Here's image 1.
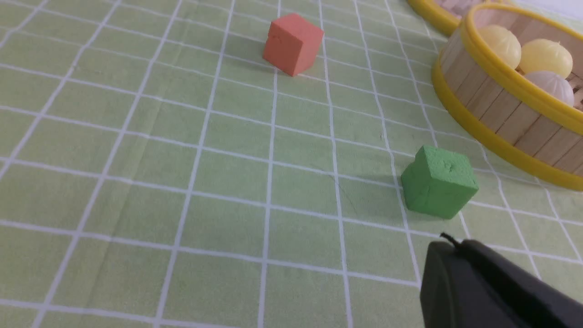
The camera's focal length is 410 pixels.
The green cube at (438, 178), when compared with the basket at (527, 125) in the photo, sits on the left.
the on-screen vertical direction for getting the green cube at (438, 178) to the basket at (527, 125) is up
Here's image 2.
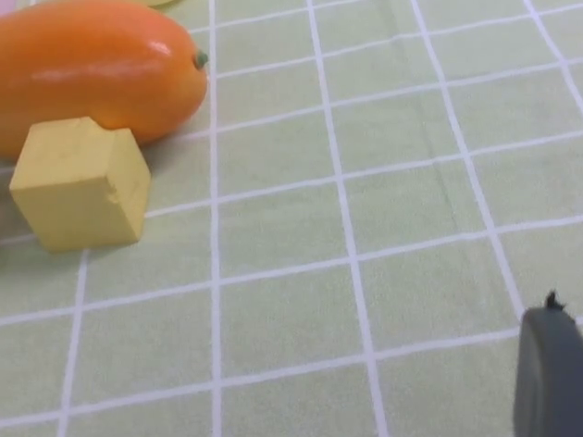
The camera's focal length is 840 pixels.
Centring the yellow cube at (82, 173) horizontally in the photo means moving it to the right.
